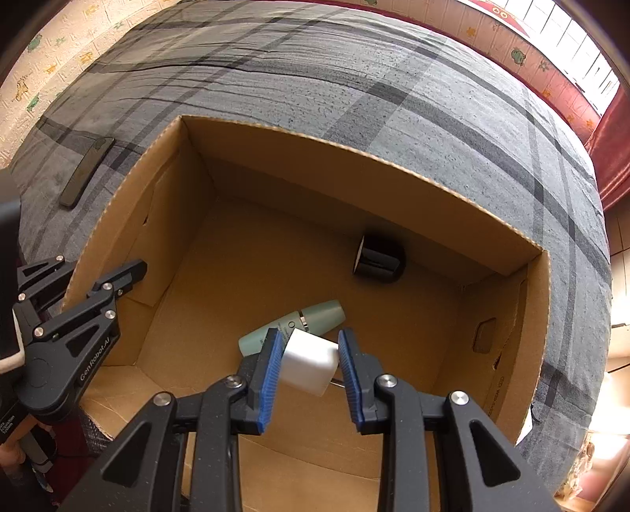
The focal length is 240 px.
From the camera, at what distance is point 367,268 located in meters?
0.192

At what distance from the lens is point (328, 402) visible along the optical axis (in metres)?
0.190

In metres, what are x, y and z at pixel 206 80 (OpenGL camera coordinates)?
(-0.198, 0.366, -0.318)

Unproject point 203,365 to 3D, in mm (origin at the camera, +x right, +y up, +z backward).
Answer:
(-99, -85, -197)

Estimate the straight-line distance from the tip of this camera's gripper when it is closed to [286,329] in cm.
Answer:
5.5

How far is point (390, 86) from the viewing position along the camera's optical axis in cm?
30.3

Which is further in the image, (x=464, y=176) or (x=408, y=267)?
(x=464, y=176)

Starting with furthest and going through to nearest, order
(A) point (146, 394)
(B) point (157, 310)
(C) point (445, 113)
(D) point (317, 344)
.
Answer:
(C) point (445, 113), (B) point (157, 310), (A) point (146, 394), (D) point (317, 344)

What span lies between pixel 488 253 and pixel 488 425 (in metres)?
0.129

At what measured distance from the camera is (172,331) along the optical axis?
205 mm

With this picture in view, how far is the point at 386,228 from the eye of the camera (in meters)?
0.181

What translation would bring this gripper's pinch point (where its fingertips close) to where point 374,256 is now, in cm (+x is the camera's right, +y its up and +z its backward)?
(5.0, 5.0, -6.0)

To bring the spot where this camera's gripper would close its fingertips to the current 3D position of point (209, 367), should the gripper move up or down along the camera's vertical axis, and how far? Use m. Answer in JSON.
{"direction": "down", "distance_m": 0.050}

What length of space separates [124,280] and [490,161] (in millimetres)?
470

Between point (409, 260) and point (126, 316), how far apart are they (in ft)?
0.877

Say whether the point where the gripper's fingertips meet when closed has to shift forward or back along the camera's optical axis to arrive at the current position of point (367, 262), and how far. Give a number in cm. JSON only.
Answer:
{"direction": "forward", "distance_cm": 6.1}

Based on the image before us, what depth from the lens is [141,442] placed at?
0.045 metres

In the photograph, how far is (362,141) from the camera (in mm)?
264

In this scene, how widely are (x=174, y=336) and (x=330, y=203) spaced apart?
0.619 feet

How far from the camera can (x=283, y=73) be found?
0.318 m

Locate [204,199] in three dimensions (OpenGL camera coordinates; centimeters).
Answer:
(-10.9, 7.6, -22.4)

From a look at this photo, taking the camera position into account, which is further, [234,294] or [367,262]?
[234,294]

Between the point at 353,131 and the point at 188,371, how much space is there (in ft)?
1.085

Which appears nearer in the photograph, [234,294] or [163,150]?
[163,150]

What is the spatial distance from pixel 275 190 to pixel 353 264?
0.316ft

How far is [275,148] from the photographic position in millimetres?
144

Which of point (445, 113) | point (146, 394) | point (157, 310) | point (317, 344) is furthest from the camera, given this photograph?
point (445, 113)
